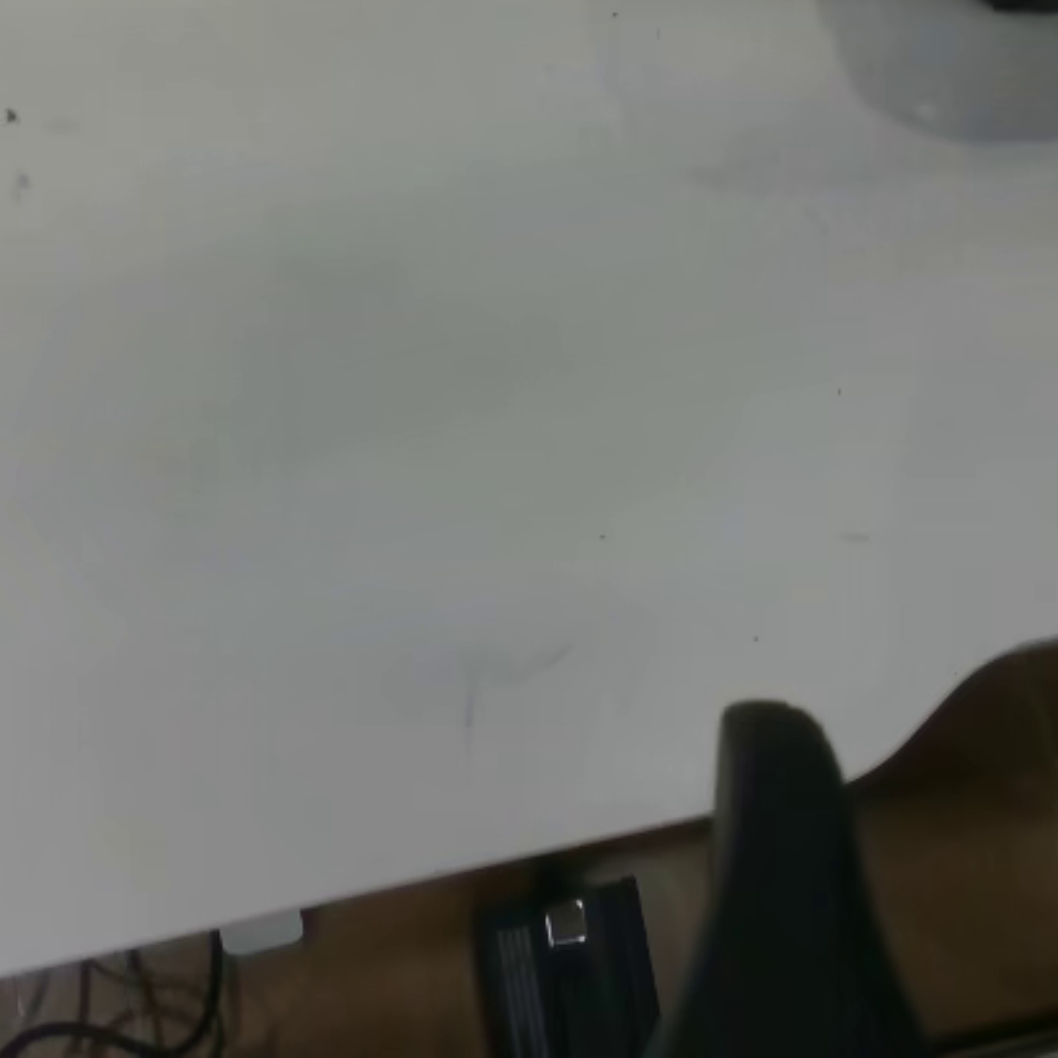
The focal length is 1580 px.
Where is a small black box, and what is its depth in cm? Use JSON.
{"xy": [562, 966], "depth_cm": 108.8}
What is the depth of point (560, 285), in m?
0.439
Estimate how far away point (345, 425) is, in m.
0.428
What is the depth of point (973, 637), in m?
0.412
